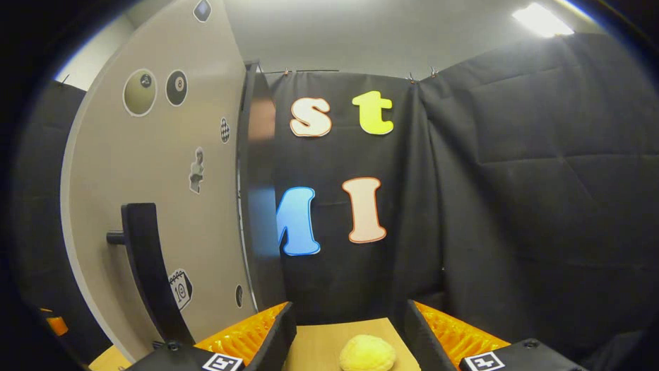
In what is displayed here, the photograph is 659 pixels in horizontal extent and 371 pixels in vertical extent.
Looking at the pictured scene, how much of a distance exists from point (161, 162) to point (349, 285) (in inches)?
36.86

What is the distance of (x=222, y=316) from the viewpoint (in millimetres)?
227

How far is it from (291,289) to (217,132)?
0.80m

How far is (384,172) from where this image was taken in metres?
1.00

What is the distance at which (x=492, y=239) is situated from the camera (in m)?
0.59

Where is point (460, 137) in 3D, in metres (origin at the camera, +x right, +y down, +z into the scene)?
(0.513, -0.235, 0.779)

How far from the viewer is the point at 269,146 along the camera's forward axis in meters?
0.64

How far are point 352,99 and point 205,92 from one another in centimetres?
92.8

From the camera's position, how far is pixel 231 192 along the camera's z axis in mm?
359

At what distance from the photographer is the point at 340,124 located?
40.35 inches

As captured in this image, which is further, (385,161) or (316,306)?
(385,161)

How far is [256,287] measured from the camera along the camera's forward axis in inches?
14.98

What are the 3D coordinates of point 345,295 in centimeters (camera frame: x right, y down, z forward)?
(6.1, 54.5, 89.0)

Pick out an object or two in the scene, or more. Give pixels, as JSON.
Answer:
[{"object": "door handle", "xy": [145, 271]}]

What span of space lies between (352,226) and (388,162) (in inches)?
14.51

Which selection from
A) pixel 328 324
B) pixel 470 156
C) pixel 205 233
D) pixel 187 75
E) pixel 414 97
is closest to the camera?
pixel 187 75

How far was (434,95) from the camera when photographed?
0.95m

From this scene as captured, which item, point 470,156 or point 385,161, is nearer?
point 470,156
